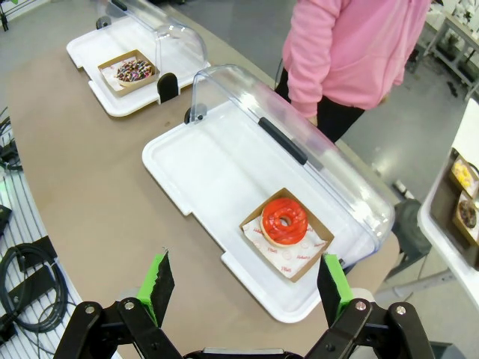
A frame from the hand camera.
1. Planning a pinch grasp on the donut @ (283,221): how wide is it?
89 millimetres
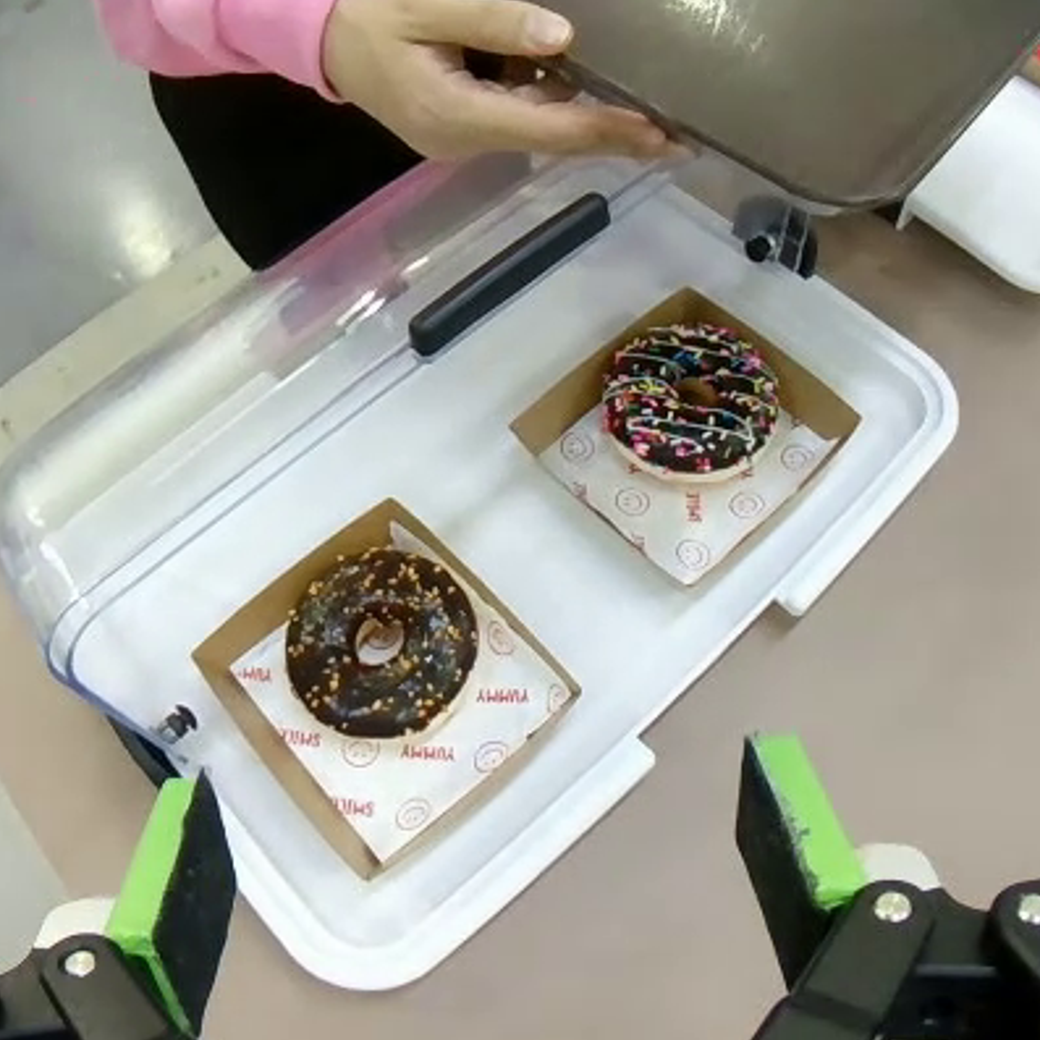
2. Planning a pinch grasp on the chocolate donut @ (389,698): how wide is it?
90 millimetres
